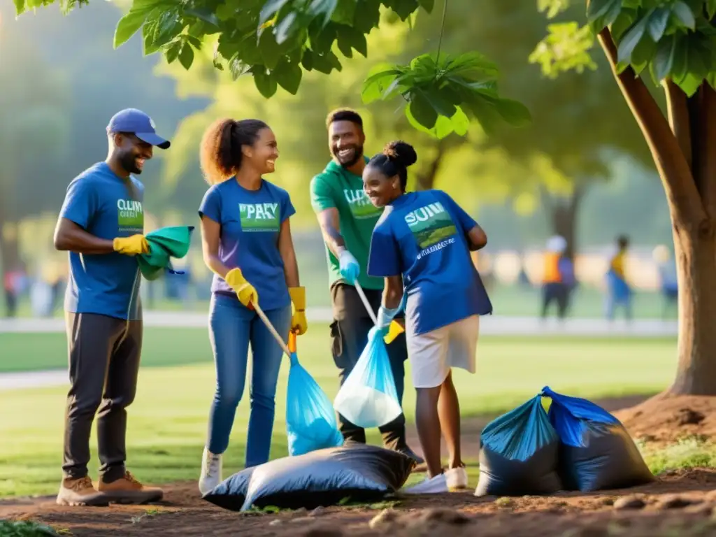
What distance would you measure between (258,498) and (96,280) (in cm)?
220

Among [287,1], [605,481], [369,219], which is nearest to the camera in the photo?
[287,1]

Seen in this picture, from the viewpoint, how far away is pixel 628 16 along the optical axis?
10141mm

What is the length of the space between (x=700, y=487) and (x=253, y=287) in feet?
8.72

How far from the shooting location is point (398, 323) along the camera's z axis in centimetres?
1441

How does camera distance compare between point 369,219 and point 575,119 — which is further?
point 575,119

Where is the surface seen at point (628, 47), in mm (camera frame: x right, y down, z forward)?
(1035, -846, 9719)

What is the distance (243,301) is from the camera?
13.4 m

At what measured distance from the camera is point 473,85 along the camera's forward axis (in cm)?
1280

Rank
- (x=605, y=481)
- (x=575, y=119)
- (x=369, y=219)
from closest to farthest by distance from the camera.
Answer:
1. (x=605, y=481)
2. (x=369, y=219)
3. (x=575, y=119)

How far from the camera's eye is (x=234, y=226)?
13773 mm

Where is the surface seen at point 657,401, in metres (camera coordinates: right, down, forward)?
(2.19, 0.97, 18.56)

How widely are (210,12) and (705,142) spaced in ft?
26.8

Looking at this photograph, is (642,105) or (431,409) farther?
(642,105)

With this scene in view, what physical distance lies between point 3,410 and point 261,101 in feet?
107

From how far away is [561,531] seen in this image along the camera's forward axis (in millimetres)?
8398

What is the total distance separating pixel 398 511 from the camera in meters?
10.5

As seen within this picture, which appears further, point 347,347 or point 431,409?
point 347,347

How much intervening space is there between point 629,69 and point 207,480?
5.82 m

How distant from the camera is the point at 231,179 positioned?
46.0ft

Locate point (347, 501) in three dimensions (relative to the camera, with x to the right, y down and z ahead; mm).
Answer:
(-50, 1077, 11742)

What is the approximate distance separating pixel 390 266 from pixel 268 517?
2466 millimetres

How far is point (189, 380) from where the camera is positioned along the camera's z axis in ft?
106
